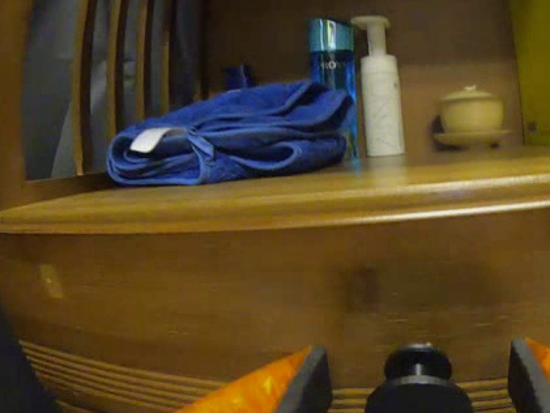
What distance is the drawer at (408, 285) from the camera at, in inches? Depth: 6.4 inches.
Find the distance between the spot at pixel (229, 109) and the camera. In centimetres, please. About 32.6 centimetres from the camera.
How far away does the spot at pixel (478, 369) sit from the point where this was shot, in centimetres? Depth: 15.6 centimetres.
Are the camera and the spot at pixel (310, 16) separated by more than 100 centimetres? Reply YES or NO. NO
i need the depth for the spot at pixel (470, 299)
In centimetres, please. It's 15.5 centimetres away.
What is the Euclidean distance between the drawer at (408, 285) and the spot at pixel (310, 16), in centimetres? Straight line: 48.0 centimetres.
